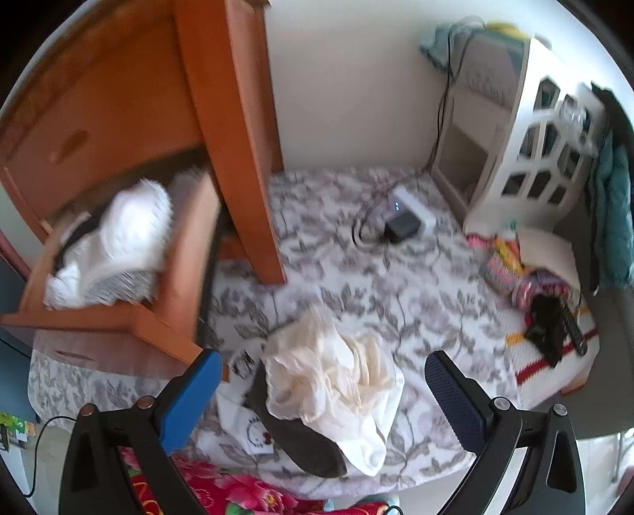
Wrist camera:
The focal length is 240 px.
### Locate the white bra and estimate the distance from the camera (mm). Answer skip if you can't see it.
(118, 241), 173 mm

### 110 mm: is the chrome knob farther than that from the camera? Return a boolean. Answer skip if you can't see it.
skip

